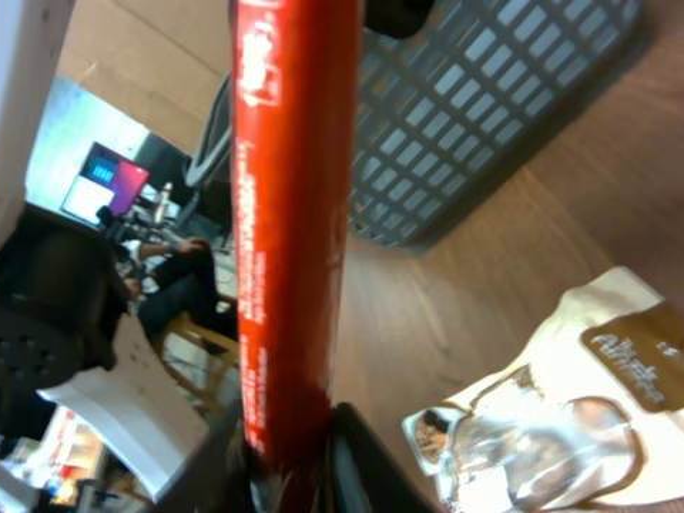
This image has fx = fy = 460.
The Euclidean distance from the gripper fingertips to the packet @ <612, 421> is 283 millimetres.
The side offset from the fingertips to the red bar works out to 1 millimetre right.
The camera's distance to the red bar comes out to 60 millimetres.
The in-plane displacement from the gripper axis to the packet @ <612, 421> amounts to 196 millimetres right and 142 millimetres down.
